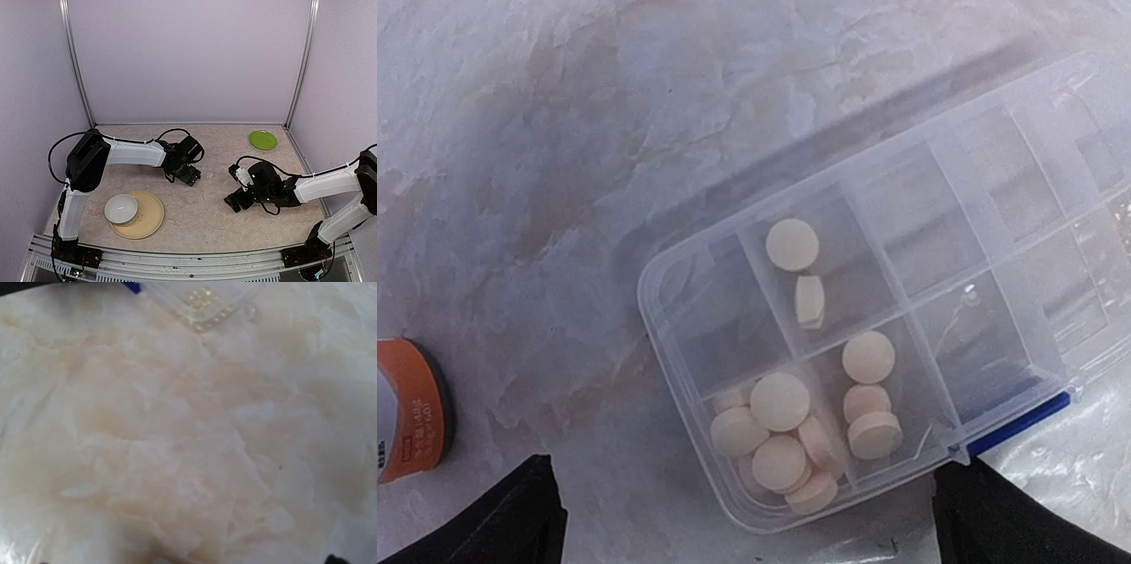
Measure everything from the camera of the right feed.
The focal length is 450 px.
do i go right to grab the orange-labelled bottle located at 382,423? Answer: No.
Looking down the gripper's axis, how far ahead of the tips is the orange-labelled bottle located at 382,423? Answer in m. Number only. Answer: 0.007
